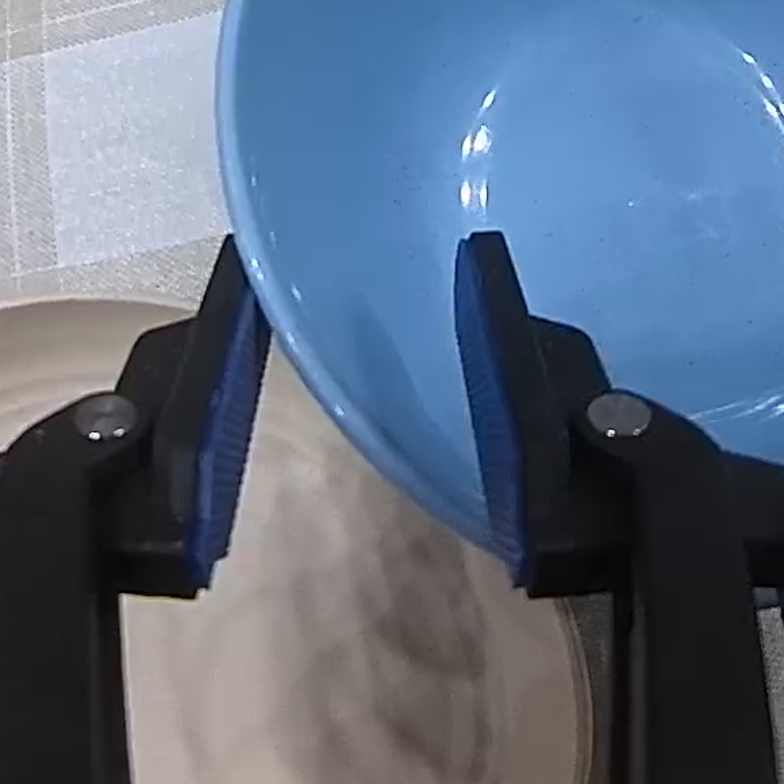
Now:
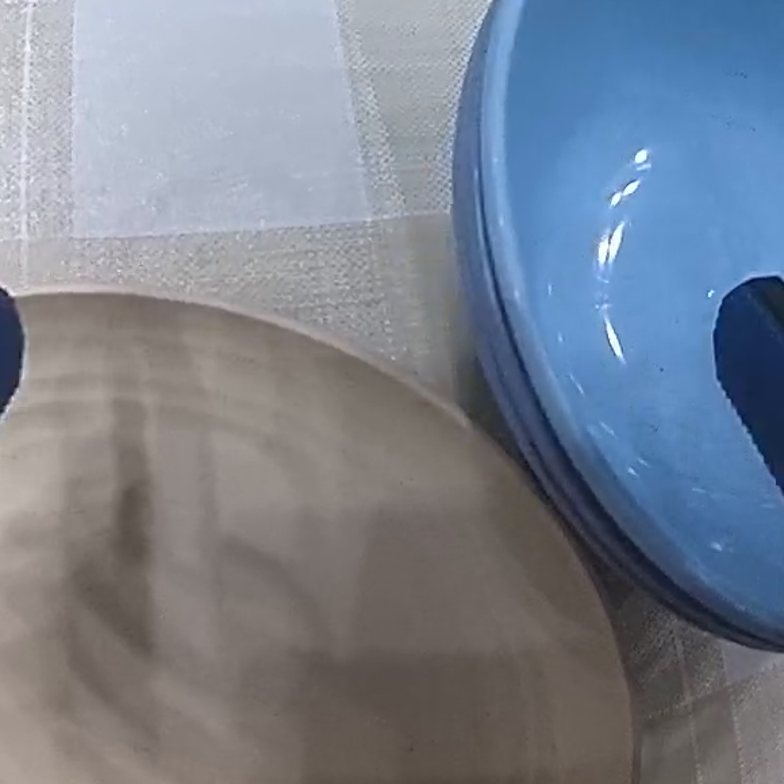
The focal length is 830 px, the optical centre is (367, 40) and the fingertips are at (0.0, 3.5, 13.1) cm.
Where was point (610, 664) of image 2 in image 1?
[548, 635]
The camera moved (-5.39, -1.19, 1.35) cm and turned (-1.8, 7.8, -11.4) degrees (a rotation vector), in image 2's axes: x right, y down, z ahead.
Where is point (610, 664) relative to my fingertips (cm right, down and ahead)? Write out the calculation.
In image 1: (548, 635)
Lens distortion: too large to triangulate
Depth: about 12.6 cm
Right of the camera: about 4.9 cm
Down from the camera: about 12.5 cm
From the fingertips = (right, down, depth) - fingertips = (4.9, 12.5, 12.6) - (0.0, 3.5, 13.1) = (4.9, 9.0, -0.5) cm
Would the fingertips close on that exact spot? no
